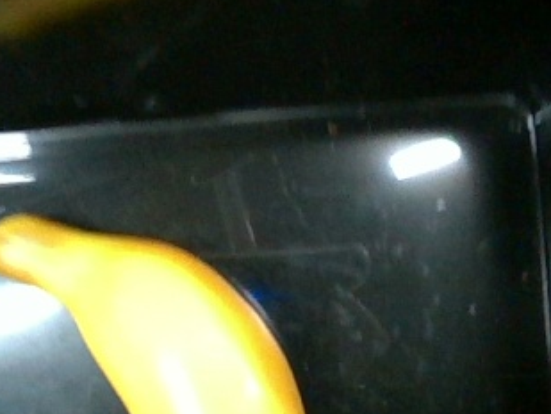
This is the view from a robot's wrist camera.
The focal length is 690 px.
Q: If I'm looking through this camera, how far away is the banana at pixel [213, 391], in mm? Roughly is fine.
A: 144
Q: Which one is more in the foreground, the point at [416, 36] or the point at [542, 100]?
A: point at [416, 36]
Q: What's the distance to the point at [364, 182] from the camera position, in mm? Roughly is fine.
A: 186
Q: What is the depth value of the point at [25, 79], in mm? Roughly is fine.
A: 154
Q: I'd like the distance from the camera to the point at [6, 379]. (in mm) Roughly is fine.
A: 183
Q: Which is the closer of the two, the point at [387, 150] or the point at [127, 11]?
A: point at [127, 11]
